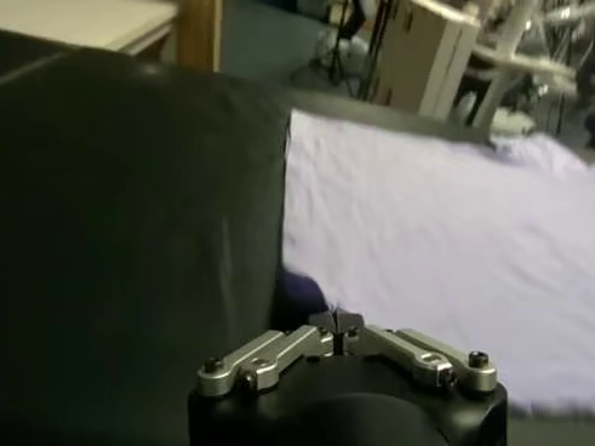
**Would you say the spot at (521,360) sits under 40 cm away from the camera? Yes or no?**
Yes.

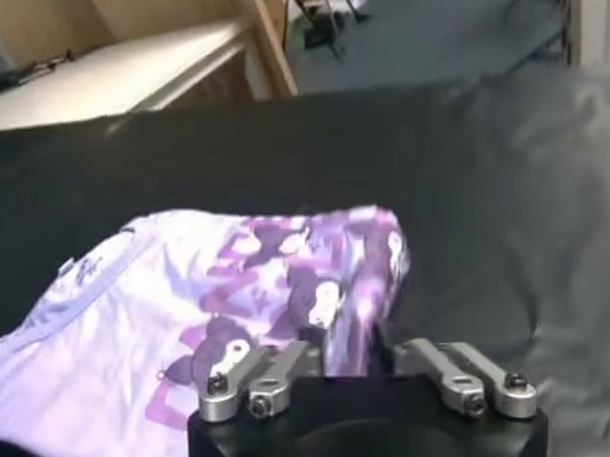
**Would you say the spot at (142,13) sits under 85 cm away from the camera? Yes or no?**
No.

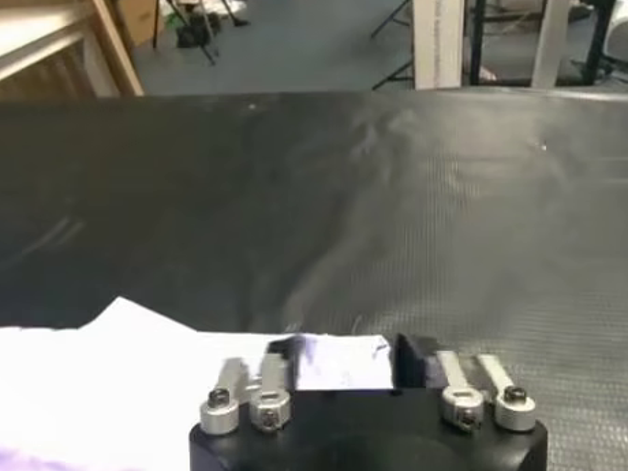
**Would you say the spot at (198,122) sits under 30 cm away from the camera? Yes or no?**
No.

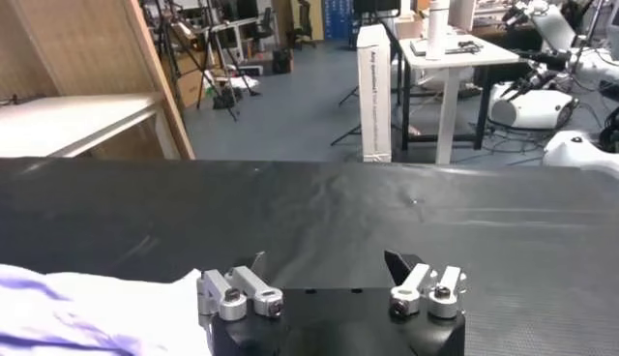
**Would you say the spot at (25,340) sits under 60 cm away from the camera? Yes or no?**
Yes.

